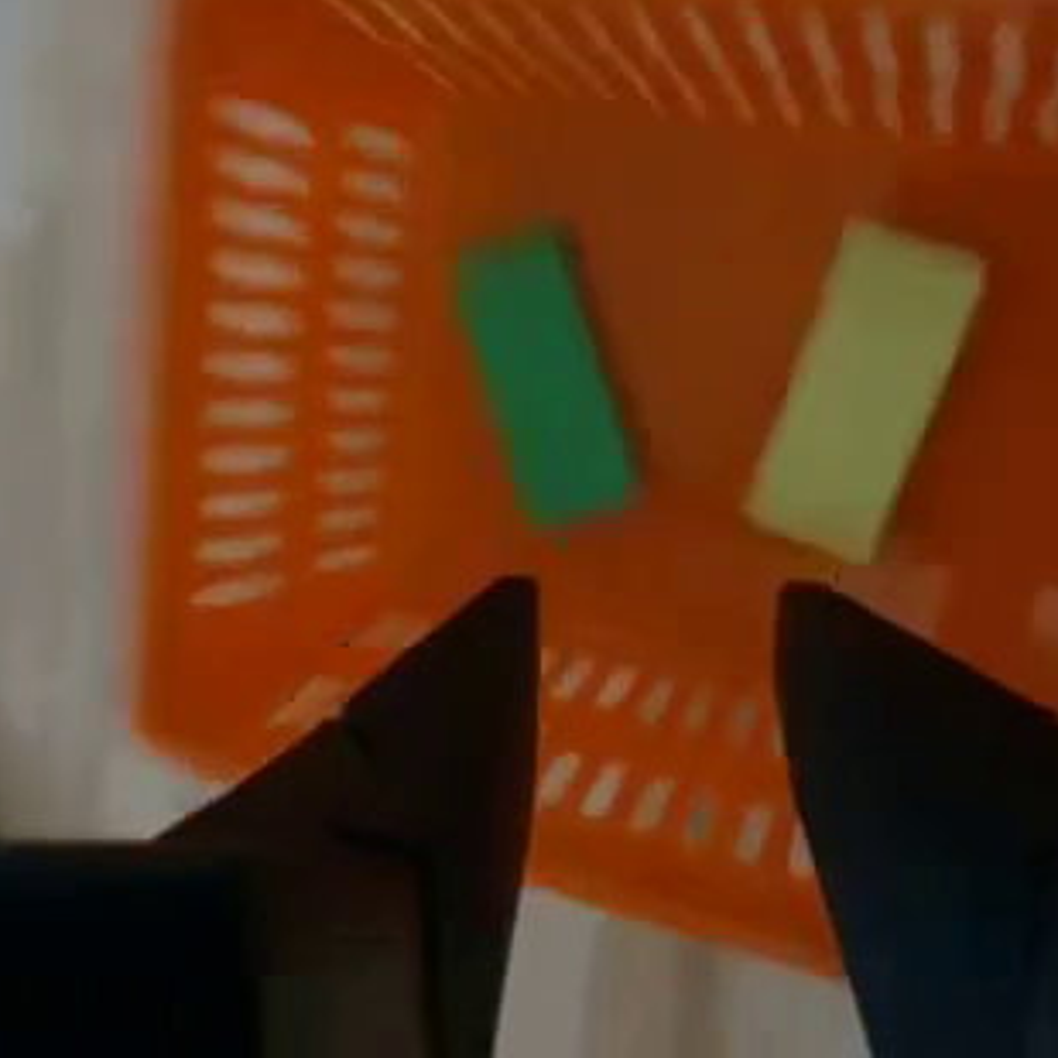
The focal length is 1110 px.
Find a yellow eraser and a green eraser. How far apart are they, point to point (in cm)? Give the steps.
Yellow eraser: at (867, 381), depth ≈ 16.6 cm
Green eraser: at (542, 378), depth ≈ 17.9 cm
Offset in the image plane ≈ 4.9 cm
Depth offset = 17.9 − 16.6 = 1.3 cm
Total distance = √(offset in the image plane² + depth offset²) = √(4.9² + 1.3²) = 5.1 cm
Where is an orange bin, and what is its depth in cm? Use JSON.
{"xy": [299, 340], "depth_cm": 17.3}
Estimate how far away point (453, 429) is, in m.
0.193
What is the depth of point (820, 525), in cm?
17.2
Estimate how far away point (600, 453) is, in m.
0.179
